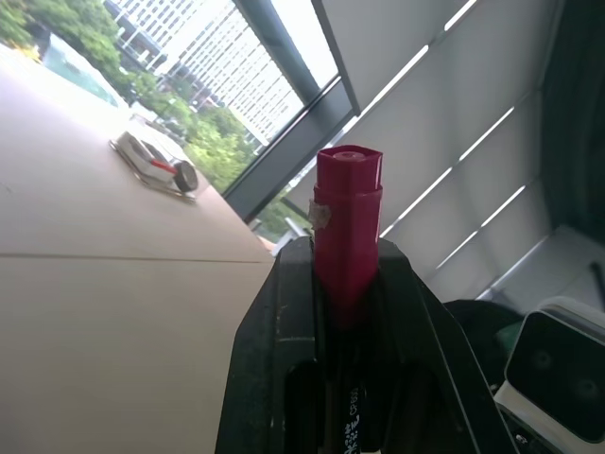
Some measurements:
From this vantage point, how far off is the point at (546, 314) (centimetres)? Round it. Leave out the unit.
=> 16
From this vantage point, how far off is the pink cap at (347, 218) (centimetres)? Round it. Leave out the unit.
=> 7
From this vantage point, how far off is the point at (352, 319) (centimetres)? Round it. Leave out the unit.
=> 7
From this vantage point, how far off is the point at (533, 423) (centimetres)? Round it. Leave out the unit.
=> 17
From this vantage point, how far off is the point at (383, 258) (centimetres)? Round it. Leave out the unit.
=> 8
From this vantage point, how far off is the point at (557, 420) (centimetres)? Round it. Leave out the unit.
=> 17
